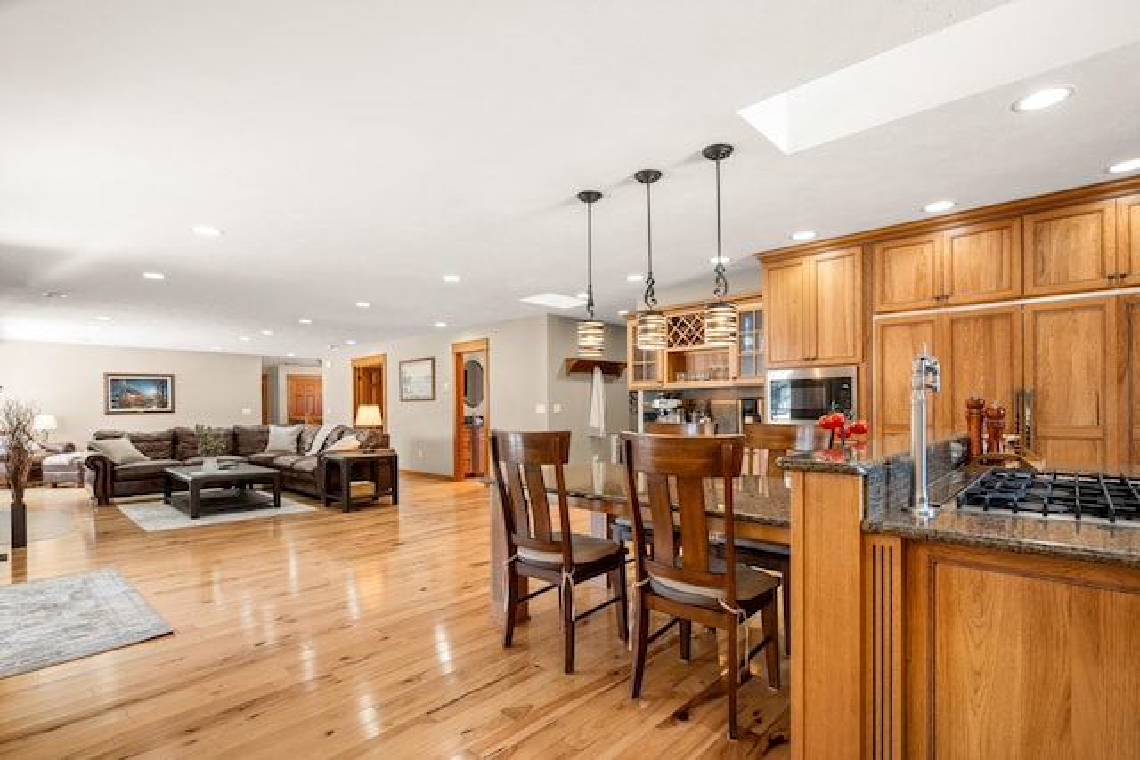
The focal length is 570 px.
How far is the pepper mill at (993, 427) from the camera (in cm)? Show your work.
Edges: (995, 401), (993, 453)
Actual size ≈ 22.9 cm
Apparent size = sqrt((995 - 993)^2 + (453 - 401)^2) = 52 px
Distance from the camera = focal length * actual size / apparent size = 570 * 22.9 / 52 = 251.0 cm
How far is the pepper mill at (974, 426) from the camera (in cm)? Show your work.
Edges: (975, 394), (975, 459)
Actual size ≈ 28.5 cm
Apparent size = 459 - 394 = 65 px
Distance from the camera = focal length * actual size / apparent size = 570 * 28.5 / 65 = 249.9 cm
